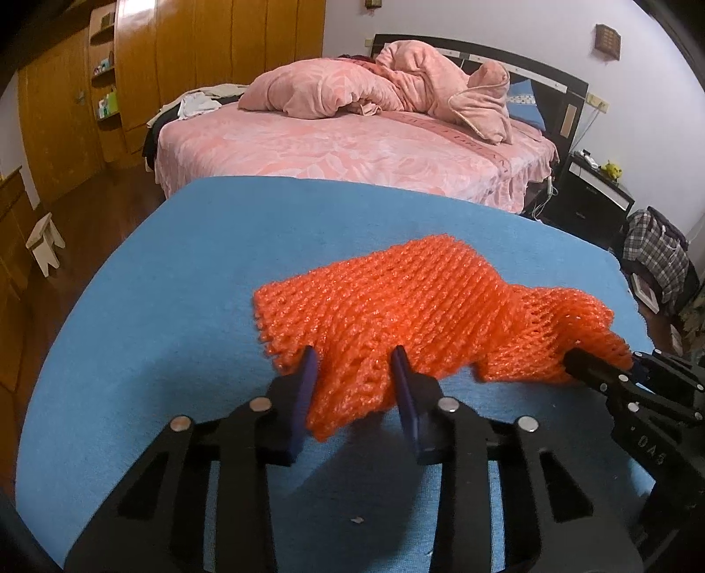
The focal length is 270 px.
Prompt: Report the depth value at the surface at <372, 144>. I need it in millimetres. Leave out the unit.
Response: 526

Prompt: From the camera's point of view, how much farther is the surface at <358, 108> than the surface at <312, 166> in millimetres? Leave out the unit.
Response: 358

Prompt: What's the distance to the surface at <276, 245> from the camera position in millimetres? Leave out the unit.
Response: 200

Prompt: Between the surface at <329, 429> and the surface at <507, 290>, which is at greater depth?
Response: surface at <507, 290>

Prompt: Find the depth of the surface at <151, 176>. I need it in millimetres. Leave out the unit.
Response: 1595

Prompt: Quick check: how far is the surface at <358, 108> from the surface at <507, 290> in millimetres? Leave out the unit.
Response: 872

